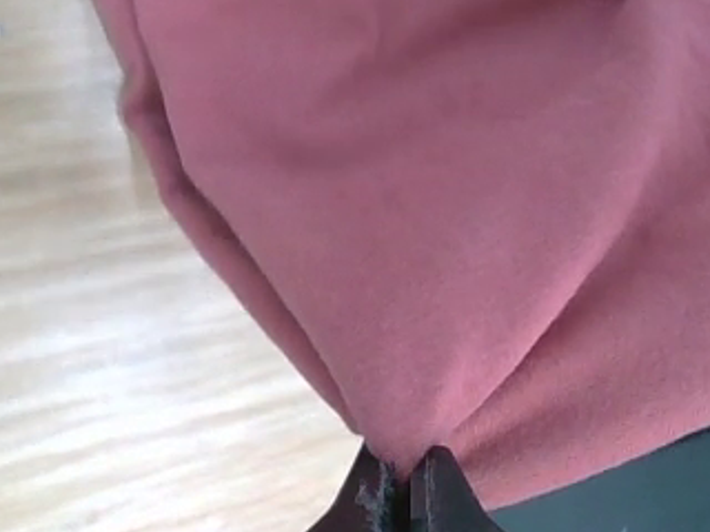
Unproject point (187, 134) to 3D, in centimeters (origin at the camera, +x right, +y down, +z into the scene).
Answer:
(-4.7, -3.7, 25.7)

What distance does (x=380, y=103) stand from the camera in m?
0.26

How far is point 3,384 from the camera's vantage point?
10.95 inches

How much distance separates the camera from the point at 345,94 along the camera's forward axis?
266 millimetres

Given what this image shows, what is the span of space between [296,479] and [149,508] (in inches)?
2.08

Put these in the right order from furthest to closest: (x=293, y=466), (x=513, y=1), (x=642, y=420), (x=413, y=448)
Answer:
1. (x=293, y=466)
2. (x=513, y=1)
3. (x=642, y=420)
4. (x=413, y=448)

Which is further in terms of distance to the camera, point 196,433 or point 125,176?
point 196,433

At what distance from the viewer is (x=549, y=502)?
0.36 meters

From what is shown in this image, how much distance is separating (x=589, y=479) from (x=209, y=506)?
0.544 feet

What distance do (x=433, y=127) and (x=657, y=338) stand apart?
0.353 feet

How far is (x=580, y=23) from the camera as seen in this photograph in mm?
277

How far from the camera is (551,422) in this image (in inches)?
5.97

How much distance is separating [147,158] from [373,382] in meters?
0.16

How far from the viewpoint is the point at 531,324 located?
0.494ft

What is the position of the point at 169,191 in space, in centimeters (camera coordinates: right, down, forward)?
(-5.5, -2.2, 27.2)

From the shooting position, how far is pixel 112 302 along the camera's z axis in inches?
11.23

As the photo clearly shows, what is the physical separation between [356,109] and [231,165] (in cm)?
4.0

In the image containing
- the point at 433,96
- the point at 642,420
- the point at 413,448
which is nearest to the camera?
the point at 413,448

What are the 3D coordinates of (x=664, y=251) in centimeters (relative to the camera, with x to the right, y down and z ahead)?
(6.0, -0.3, 16.7)

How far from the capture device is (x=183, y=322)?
0.29 meters

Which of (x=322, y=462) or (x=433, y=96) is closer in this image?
(x=433, y=96)

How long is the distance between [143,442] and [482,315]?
0.597 feet

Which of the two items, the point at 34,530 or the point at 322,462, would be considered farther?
the point at 322,462
